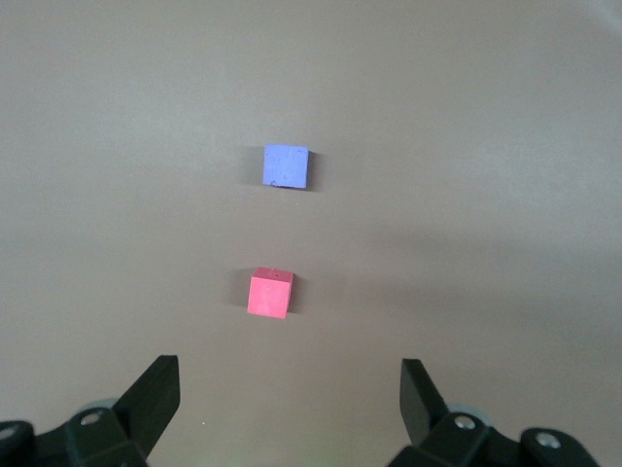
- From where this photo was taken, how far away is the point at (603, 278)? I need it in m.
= 0.620
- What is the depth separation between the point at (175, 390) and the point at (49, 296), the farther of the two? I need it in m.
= 0.492
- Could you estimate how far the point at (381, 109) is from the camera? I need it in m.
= 0.585
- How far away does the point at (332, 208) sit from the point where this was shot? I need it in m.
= 0.610
